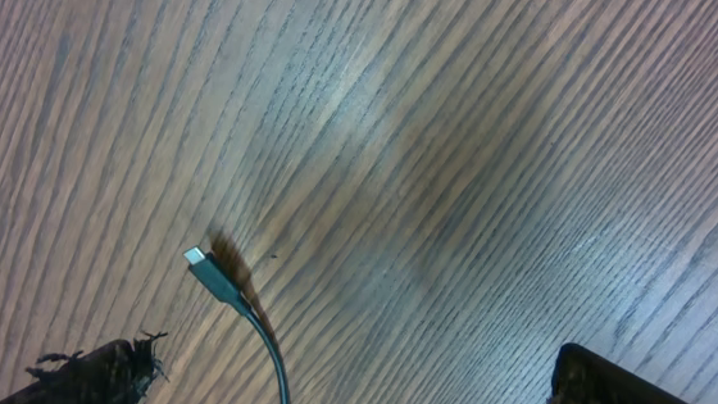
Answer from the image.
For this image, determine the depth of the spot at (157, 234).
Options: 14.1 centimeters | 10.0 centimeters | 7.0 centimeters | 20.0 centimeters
20.0 centimeters

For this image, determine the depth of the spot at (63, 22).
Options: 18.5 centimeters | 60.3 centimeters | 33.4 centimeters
18.5 centimeters

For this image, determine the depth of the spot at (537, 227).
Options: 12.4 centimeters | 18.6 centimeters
18.6 centimeters

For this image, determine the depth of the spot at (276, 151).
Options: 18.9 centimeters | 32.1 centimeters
18.9 centimeters

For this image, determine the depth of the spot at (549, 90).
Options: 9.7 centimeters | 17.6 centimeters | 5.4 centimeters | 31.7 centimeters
17.6 centimeters

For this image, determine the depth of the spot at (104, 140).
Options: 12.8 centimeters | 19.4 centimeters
19.4 centimeters

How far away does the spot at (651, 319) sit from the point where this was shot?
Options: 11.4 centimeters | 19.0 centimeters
19.0 centimeters

